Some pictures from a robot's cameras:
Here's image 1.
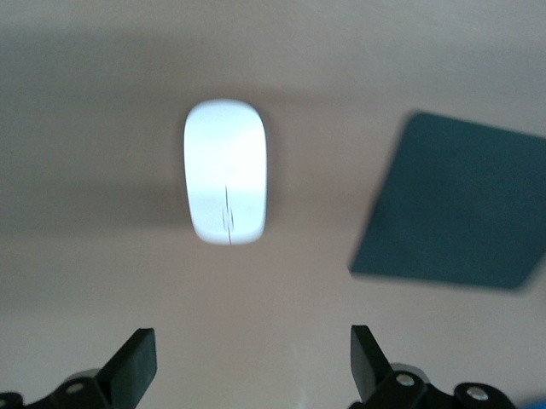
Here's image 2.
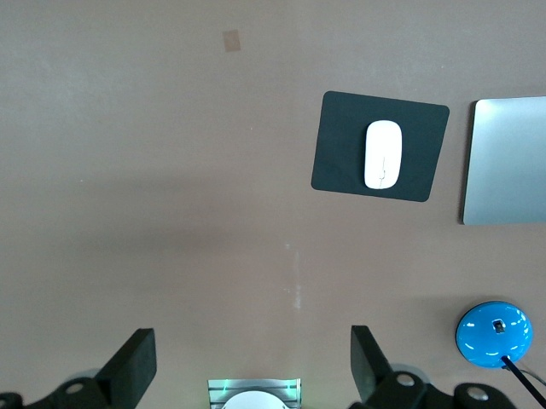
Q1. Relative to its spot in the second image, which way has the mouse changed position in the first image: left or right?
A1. Left.

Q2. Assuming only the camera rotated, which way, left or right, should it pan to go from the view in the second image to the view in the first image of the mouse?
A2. Right.

